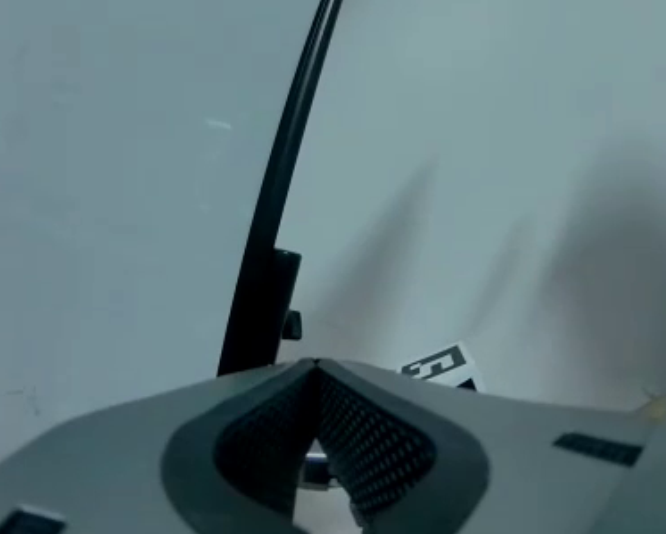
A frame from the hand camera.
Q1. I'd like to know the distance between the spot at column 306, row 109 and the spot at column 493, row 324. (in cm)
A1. 46.6

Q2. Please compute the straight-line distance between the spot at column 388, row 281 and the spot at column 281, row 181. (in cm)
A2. 47.7

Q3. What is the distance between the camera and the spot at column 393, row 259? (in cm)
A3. 62.7

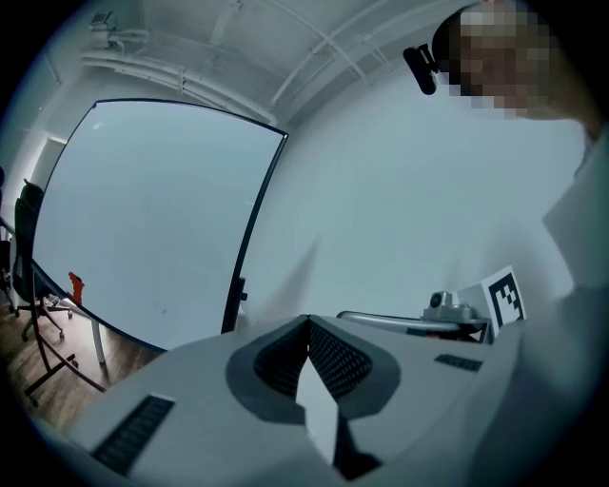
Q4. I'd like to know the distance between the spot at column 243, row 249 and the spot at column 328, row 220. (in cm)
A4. 53.1

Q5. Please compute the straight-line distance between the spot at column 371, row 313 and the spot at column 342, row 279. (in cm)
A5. 19.7

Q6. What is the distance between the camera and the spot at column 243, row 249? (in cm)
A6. 41.4

